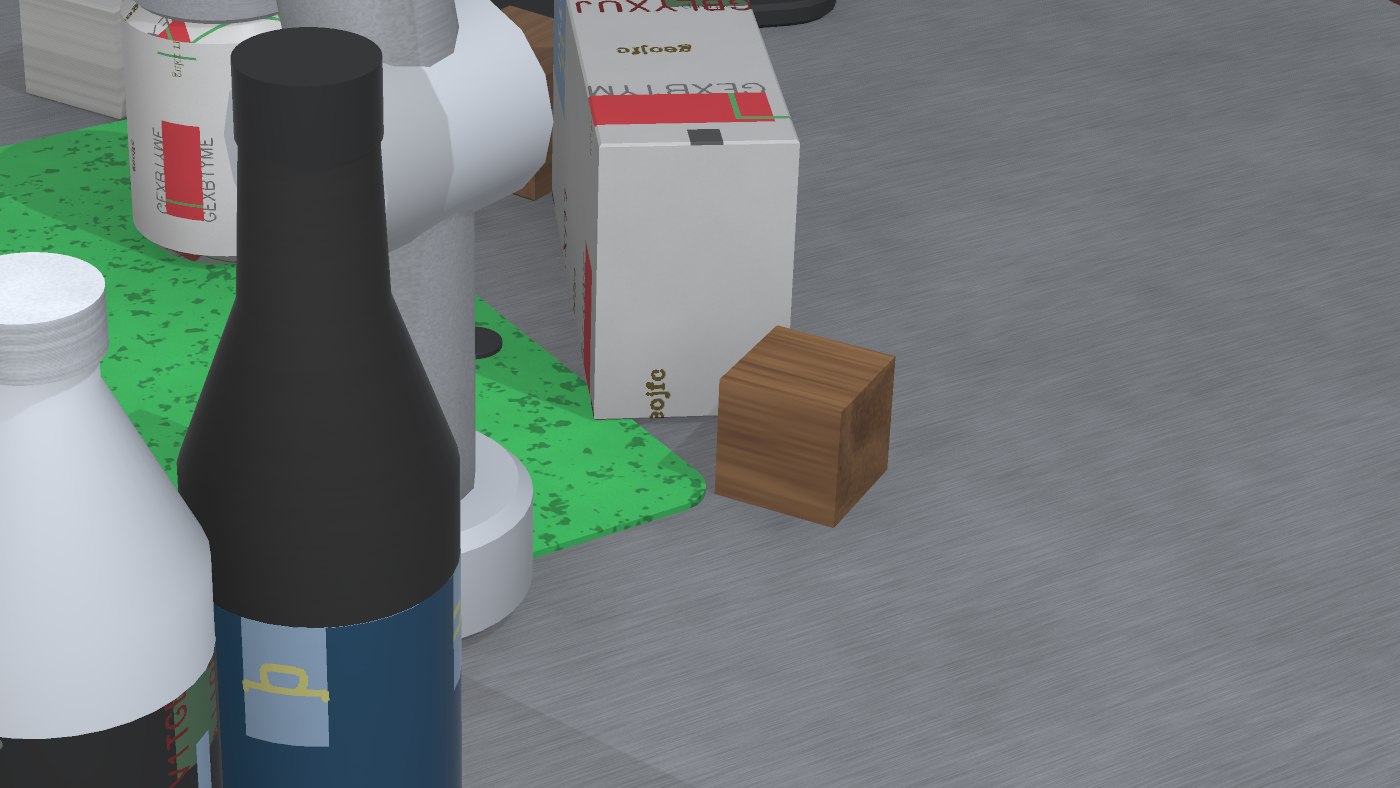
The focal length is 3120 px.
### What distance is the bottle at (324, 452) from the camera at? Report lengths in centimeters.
63.6 cm from the camera.

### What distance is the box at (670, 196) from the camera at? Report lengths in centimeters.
92.2 cm from the camera.

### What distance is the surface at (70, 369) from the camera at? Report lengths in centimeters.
58.6 cm from the camera.

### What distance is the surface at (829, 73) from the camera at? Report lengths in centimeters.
120.4 cm from the camera.

